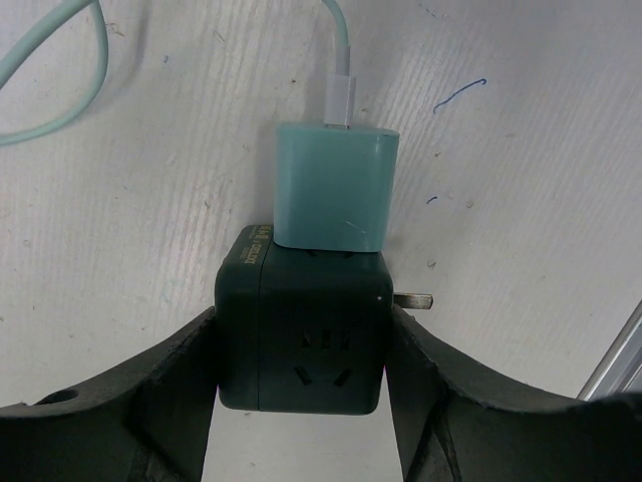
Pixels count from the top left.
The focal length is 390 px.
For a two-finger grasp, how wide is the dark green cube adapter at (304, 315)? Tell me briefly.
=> I'd put it at 5.5 cm.
